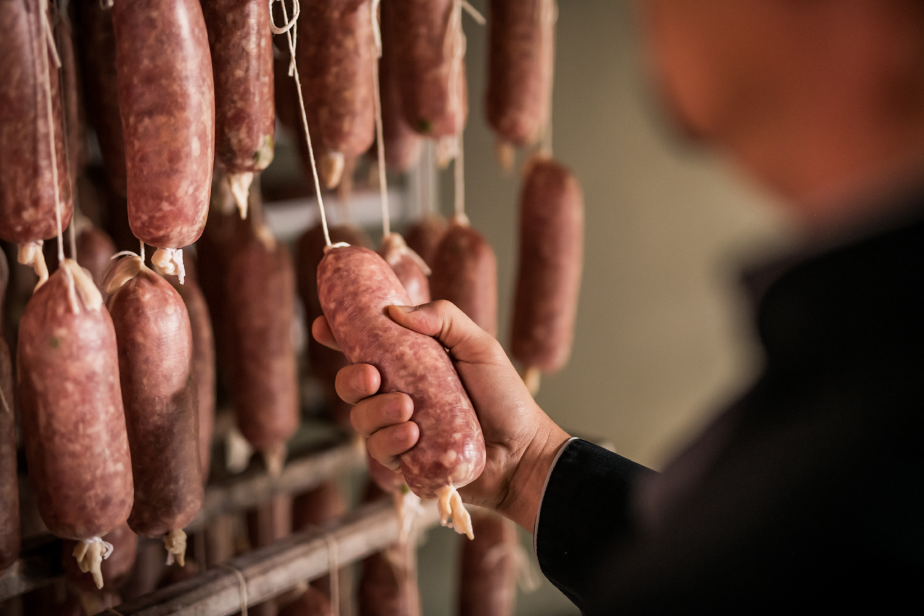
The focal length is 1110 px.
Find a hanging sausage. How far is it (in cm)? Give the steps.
Position in the image: (75, 414)
Endpoints: (61, 262), (97, 586)
Apparent span = √((97 - 61)² + (586 - 262)²) = 326 px
Real span ≈ 18.2 cm
Distance = focal length · real span / apparent span = 1110 · 18.2 / 326 = 62.0 cm
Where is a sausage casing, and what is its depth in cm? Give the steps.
Position in the image: (406, 374)
Endpoints: (337, 249), (470, 534)
Apparent span = √((470 - 337)² + (534 - 249)²) = 315 px
Real span ≈ 18.3 cm
Distance = focal length · real span / apparent span = 1110 · 18.3 / 315 = 64.5 cm
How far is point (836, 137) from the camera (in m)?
0.45
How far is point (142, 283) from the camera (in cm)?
65.3
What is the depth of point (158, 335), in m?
0.65
